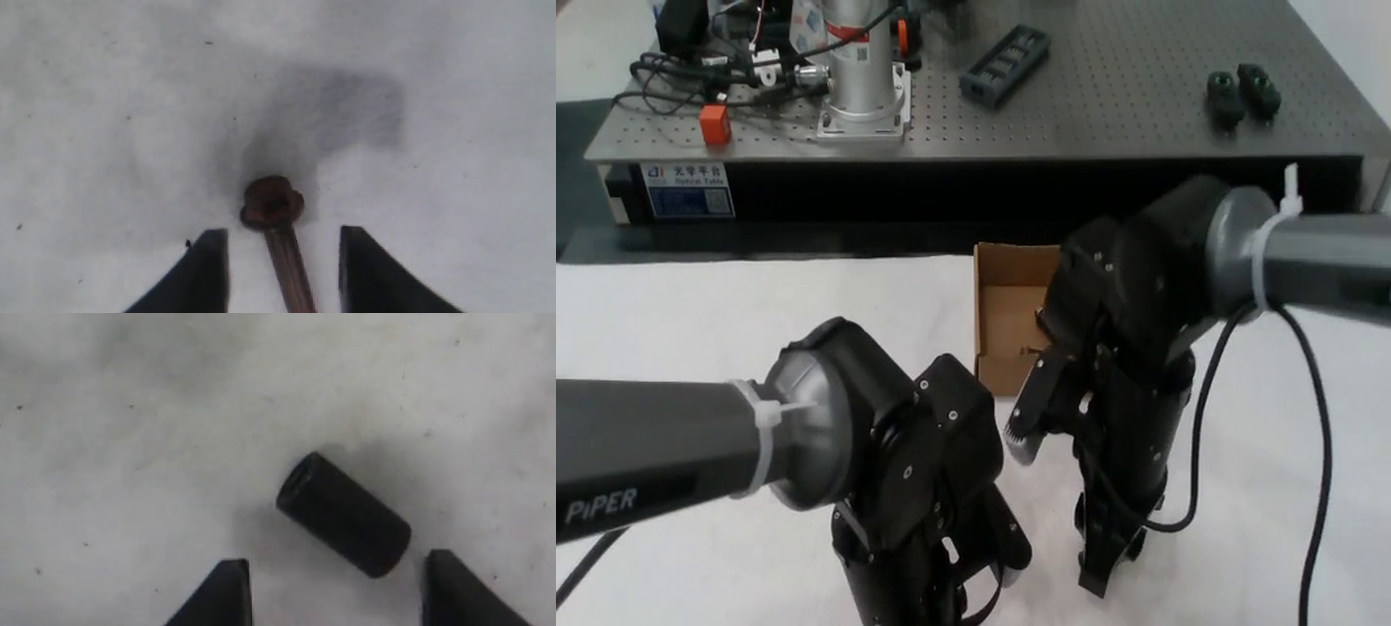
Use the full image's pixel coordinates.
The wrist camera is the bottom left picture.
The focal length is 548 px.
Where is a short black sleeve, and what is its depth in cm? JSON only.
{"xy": [344, 514], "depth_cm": 15.1}
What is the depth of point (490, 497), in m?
0.167
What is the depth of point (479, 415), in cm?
15.8
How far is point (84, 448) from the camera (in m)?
0.157
